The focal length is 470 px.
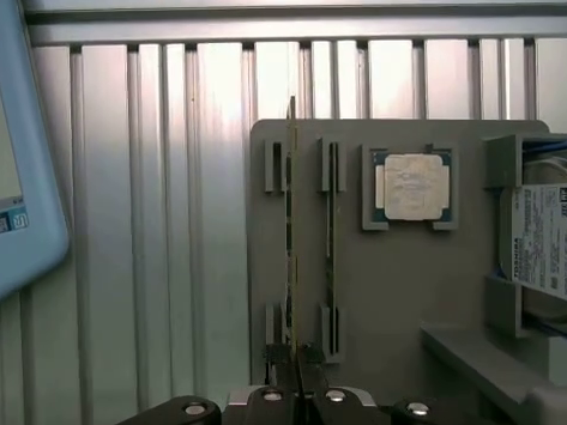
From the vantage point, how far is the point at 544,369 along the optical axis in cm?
33.7

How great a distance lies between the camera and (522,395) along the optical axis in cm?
21.5

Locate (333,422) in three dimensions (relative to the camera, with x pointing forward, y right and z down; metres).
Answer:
(0.096, 0.010, 0.042)

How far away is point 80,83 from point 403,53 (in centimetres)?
22.7

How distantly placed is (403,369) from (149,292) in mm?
183

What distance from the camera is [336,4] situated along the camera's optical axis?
32.7 centimetres

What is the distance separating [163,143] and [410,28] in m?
0.19

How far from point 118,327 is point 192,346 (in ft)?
0.17

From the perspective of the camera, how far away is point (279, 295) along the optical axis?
0.32 metres

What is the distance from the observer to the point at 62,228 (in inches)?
11.42

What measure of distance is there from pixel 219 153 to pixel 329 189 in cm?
8.0

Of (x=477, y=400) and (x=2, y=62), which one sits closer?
(x=2, y=62)

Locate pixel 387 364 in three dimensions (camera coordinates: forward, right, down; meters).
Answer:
(0.328, 0.071, 0.104)

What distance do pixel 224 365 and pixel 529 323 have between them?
0.20 meters

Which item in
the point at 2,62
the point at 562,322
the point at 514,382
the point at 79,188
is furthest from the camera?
the point at 79,188

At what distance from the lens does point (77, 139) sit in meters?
0.32

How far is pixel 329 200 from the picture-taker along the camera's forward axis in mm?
310

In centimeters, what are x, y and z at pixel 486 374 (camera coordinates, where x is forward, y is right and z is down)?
(24.5, 10.3, 8.3)

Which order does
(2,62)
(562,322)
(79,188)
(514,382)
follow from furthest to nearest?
(79,188) → (2,62) → (562,322) → (514,382)

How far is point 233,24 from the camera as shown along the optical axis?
32.6cm

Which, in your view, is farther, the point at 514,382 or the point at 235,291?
the point at 235,291

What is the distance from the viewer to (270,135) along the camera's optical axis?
320 millimetres

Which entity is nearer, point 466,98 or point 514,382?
point 514,382
